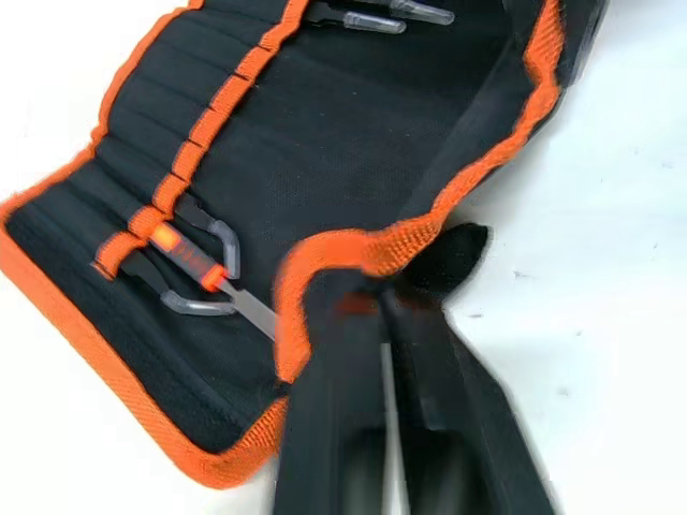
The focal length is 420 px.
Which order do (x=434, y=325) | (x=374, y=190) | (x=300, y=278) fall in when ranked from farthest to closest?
1. (x=374, y=190)
2. (x=300, y=278)
3. (x=434, y=325)

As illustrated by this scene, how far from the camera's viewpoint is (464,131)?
141 millimetres

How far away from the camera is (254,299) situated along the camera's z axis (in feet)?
0.463

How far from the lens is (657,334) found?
0.113 m

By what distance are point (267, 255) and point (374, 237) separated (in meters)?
0.056

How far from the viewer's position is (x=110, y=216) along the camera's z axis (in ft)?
0.556

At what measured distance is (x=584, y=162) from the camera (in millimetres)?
135

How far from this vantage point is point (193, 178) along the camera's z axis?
0.561 ft

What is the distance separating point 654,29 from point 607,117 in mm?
36

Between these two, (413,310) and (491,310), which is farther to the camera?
(491,310)

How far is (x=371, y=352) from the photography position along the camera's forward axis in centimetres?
6.7

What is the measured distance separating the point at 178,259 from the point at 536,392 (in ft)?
0.405

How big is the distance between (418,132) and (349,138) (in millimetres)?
26

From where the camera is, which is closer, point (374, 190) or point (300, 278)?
point (300, 278)

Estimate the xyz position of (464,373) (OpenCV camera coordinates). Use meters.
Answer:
(0.018, 0.018, 0.064)

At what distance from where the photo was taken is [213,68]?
19.2 cm

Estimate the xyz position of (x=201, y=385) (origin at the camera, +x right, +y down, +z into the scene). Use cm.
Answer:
(-4.4, 4.0, 13.0)

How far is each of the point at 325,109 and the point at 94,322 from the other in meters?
0.117

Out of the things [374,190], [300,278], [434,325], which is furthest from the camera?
[374,190]

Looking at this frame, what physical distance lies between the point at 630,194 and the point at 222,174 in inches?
5.58

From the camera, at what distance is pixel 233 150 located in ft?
0.563

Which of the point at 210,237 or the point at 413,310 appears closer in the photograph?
the point at 413,310

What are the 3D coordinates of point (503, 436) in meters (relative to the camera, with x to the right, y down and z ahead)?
(0.022, 0.025, 0.059)
